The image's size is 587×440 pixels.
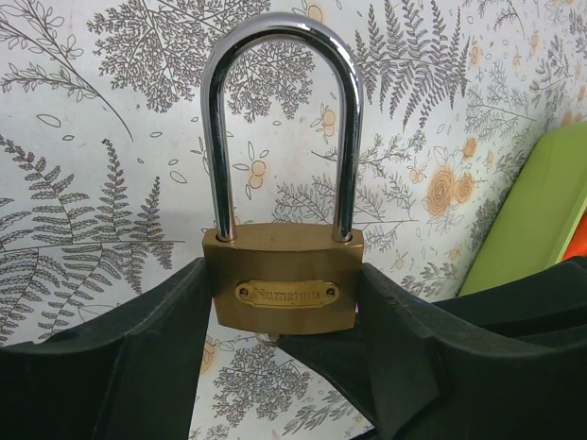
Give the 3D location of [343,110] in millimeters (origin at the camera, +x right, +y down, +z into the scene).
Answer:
(15, -33, 111)

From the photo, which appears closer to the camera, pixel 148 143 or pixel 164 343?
pixel 164 343

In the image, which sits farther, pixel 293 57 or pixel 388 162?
pixel 388 162

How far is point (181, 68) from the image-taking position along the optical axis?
0.582 feet

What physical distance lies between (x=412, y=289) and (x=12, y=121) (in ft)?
1.036

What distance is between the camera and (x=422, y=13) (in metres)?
0.273

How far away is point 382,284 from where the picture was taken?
0.382ft

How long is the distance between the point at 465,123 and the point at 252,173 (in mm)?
228

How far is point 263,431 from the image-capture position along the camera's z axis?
0.265m

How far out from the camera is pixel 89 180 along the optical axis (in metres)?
0.163

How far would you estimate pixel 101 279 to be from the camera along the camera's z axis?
175 mm

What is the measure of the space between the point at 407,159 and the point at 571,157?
0.212 m

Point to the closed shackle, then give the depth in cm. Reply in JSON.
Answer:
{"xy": [349, 118], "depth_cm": 11.1}

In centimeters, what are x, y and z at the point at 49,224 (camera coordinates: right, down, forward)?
(-10.6, 0.2, 15.7)

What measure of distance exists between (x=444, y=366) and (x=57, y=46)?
0.175 metres

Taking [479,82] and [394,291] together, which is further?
[479,82]

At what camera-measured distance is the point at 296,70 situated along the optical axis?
0.713 feet

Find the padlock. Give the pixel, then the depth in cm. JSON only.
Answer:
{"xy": [284, 279], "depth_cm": 13.4}

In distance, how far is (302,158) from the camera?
0.767 feet
